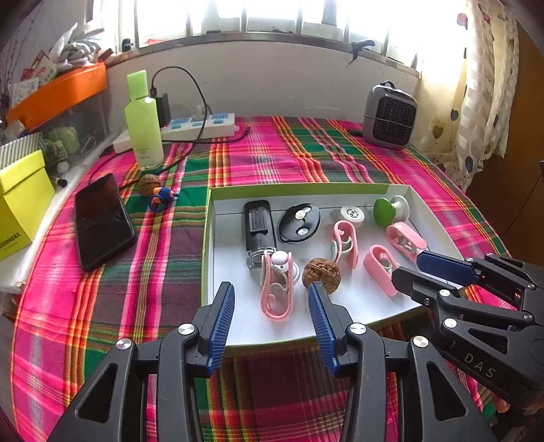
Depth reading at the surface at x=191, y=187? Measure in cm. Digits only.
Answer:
25.5
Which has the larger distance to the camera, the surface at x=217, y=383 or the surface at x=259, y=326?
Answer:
surface at x=259, y=326
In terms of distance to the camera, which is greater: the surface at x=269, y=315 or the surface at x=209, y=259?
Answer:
surface at x=209, y=259
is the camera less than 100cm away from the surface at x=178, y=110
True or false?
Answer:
true
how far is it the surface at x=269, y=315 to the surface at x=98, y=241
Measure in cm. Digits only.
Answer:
19.4
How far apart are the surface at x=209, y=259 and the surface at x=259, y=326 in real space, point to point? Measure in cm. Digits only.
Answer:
6.4
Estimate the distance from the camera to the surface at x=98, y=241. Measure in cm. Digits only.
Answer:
17.7
